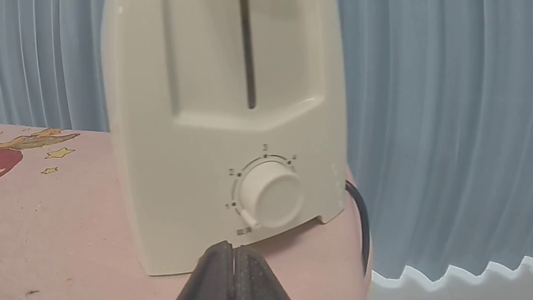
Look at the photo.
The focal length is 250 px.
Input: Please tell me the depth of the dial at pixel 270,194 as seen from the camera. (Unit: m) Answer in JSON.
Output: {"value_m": 0.110}
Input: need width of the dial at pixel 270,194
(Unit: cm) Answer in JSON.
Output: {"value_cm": 3.1}
